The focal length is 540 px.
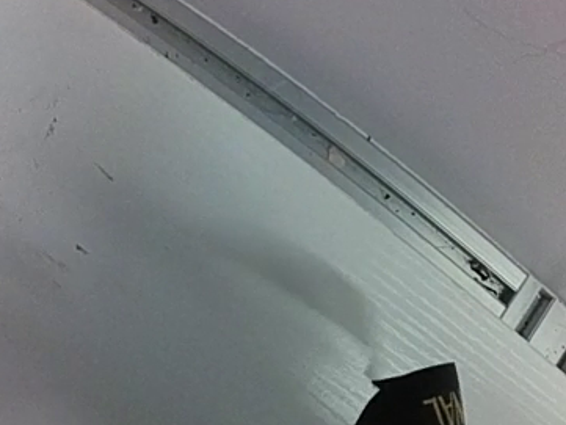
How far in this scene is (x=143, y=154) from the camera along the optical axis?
210 mm

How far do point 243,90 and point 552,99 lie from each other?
0.139 m

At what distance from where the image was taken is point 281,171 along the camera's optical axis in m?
0.212

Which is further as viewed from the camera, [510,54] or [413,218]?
[413,218]

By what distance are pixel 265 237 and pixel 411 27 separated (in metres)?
0.097

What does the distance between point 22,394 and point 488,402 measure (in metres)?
0.192

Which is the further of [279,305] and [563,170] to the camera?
[279,305]

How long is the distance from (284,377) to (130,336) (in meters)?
0.062

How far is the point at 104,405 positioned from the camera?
194 mm

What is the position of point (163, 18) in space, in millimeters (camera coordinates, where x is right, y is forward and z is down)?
(-56, 238, -91)

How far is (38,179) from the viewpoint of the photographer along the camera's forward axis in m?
0.206

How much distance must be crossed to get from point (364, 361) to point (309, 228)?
56 millimetres

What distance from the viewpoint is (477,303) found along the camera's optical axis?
0.209m

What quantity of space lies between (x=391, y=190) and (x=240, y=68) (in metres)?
0.086

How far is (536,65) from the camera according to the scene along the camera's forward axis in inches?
5.04

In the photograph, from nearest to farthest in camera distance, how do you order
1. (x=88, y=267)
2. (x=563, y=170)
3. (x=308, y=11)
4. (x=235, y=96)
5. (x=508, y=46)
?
(x=508, y=46), (x=563, y=170), (x=308, y=11), (x=88, y=267), (x=235, y=96)

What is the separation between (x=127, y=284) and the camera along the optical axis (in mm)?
202

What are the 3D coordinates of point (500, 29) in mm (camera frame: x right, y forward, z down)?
(55, 127, -49)

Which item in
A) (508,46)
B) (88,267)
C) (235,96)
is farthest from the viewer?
(235,96)

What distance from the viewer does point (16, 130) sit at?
20.9cm

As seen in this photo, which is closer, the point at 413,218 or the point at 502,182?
the point at 502,182

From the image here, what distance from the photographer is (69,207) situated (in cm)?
20.5

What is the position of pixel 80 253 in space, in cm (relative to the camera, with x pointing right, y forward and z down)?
(-8.0, 20.3, 1.5)
